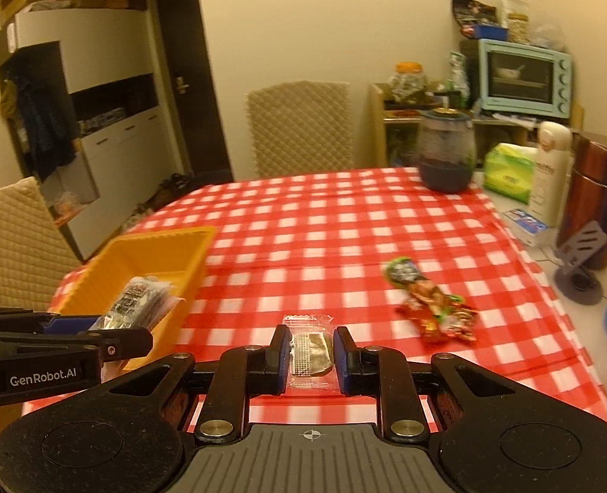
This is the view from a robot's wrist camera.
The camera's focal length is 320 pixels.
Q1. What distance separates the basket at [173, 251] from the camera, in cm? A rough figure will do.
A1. 50 cm.

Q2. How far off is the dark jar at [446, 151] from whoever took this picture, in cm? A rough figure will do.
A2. 58 cm.

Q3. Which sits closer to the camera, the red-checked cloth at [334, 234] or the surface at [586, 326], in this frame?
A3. The surface at [586, 326].

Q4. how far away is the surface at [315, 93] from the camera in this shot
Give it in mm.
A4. 1229 mm.

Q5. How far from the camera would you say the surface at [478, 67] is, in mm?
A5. 996 mm.

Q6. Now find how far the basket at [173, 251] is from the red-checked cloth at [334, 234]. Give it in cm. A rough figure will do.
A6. 27 cm.

